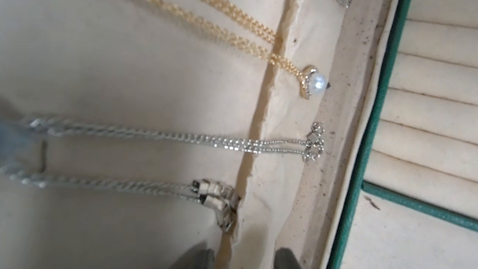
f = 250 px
> I'd like the distance from the camera to the pearl at <318, 82>. (Unit: cm)
12.7
> What two moves in the plane normal to the approach direction would put the TCP in line with the pearl at <318, 82>, in cm? Positive means left and down.
(-3.9, -4.7)
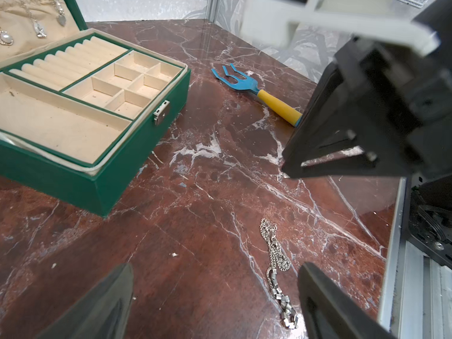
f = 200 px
> I'd like the distance from the camera to the cream strap at <14, 140>. (Unit: cm)
15.7
> What two moves in the plane normal to the approach direction would put the TCP in line with the cream strap at <14, 140>, in cm? Positive means left and down.
(15.7, -3.0)
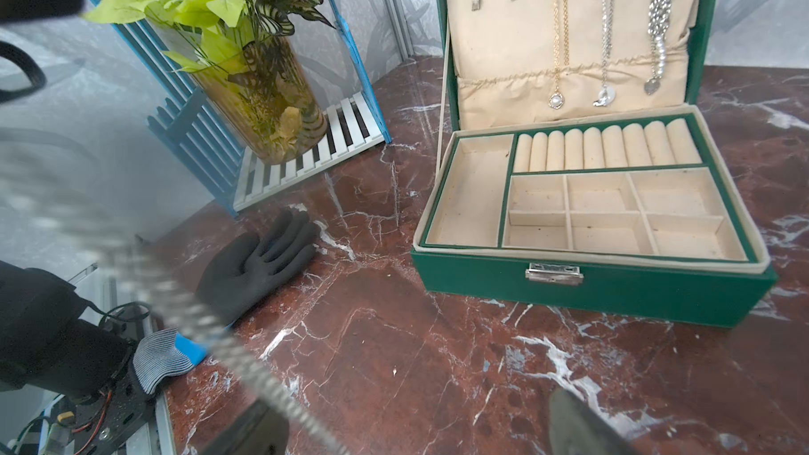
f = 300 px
> I'd like the distance from the camera to the box at <565, 219>. (Unit: cm)
24.5
